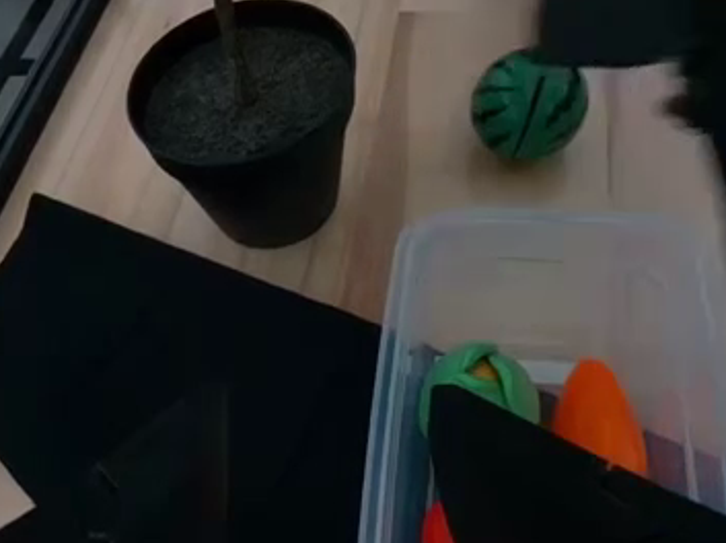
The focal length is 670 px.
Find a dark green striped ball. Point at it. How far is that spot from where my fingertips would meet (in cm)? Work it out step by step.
Where the fingertips would meet: at (333, 421), depth ≈ 11.0 cm
Dark green striped ball: at (529, 103), depth ≈ 36.7 cm
Ahead = object depth - fingertip depth = 36.7 - 11.0 = 25.7 cm
Right of the fingertips ≈ 13.2 cm
Down from the fingertips ≈ -13.0 cm
Total distance = sqrt(ahead^2 + right^2 + down^2) = sqrt(25.7^2 + 13.2^2 + (-13.0)^2) = 31.7 cm
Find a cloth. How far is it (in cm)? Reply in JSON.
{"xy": [165, 340], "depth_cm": 38.7}
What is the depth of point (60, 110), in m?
0.518
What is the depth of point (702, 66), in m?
0.158
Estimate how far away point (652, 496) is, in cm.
6.7
